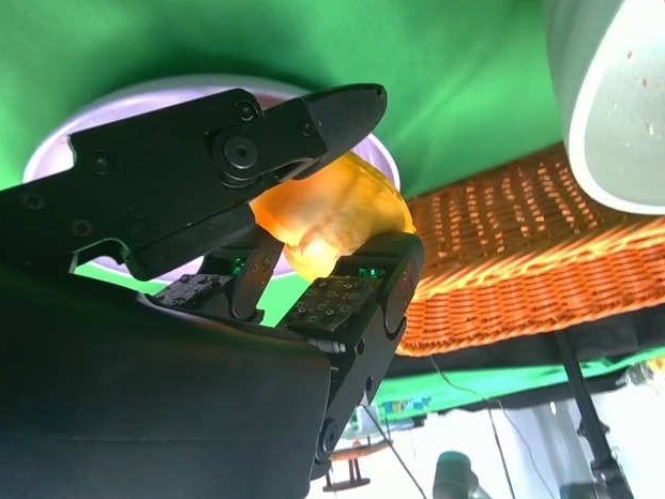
**Please report the distance between the lens and pixel (50, 38). (in metres)**
0.150 metres

**Pixel (597, 248) further away than pixel (585, 82)? Yes or no?**
yes

**I need to know which of pixel (547, 159) and pixel (600, 258) is farther from the camera.**
pixel (600, 258)

**How far off is pixel (600, 258) from pixel (547, 159), in metres?**
0.156 metres

**what is distance of pixel (502, 473) to the camera
(in metres)**
1.740 metres

**I want to know how far pixel (50, 38) is from pixel (597, 248). (in metres)**
0.247 metres

**How far is pixel (82, 181) from where the picture was taken, in metres?**
0.067 metres

